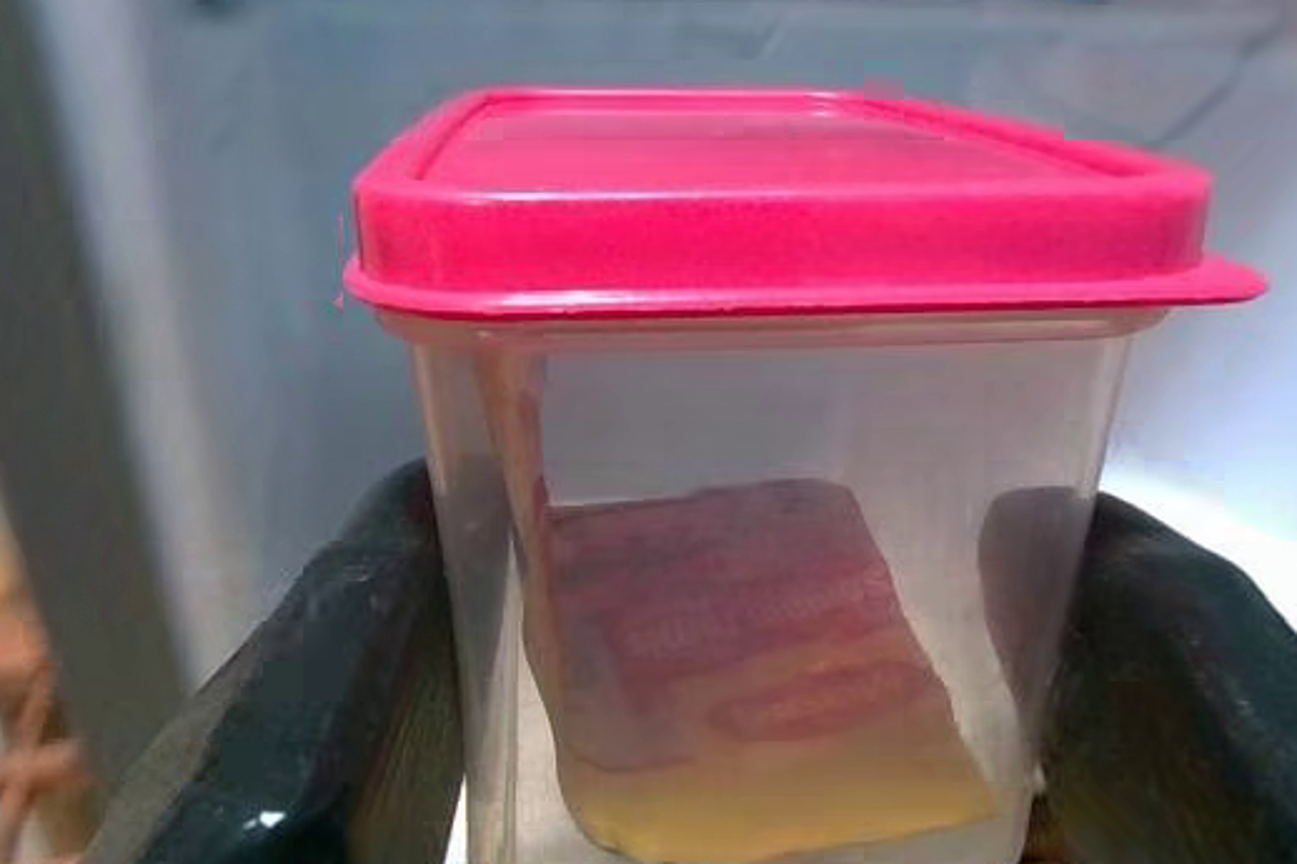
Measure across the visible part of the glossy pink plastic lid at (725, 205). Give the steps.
Physical size: about 5.9 cm
Endpoints: (351, 205), (1208, 205)
Apparent size = 1208 - 351 = 857 px
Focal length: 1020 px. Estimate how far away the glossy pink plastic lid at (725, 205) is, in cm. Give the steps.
Distance from the camera = focal length * physical size / apparent size = 1020 * 5.9 / 857 = 7.0 cm
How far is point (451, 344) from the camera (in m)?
0.07
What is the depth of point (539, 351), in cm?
6.9
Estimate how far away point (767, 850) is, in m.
0.10
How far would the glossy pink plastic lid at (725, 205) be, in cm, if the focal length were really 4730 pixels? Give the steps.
Distance from the camera = focal length * physical size / apparent size = 4730 * 5.9 / 857 = 32.6 cm
